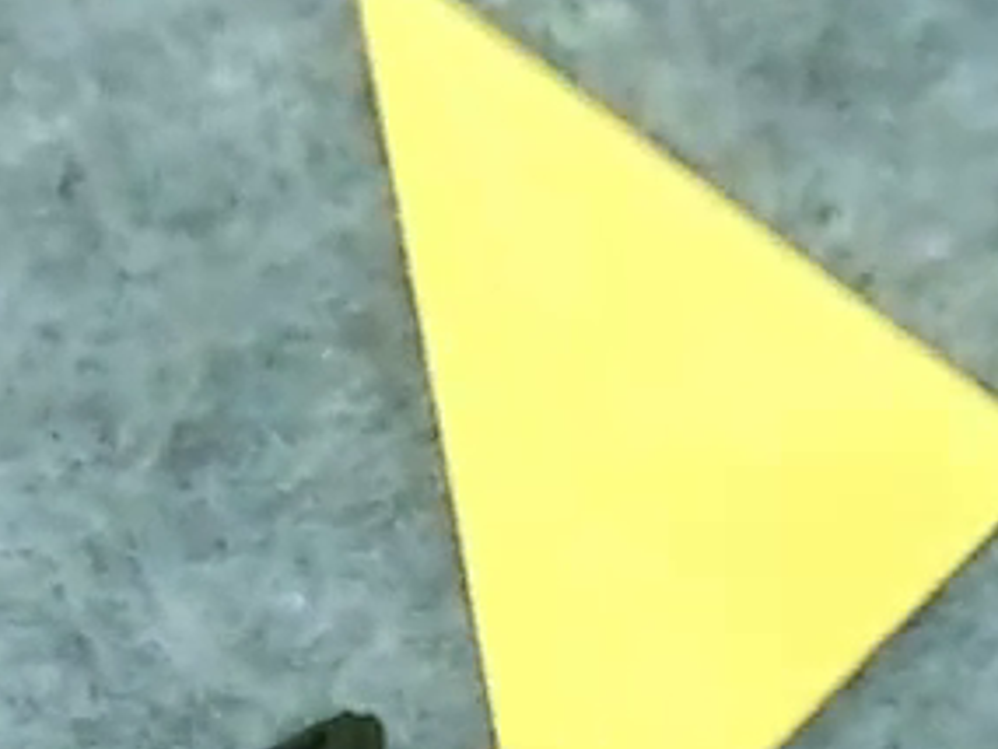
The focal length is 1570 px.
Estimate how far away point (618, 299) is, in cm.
12.4
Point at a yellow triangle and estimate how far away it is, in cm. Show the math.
Position in the image: (712, 474)
Endpoints: (446, 458), (945, 366)
Apparent span = sqrt((945 - 446)^2 + (458 - 366)^2) = 507 px
Real span: about 4.1 cm
Distance = focal length * real span / apparent span = 1570 * 4.1 / 507 = 12.7 cm
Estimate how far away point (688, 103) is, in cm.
12.2
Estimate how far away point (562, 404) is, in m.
0.127
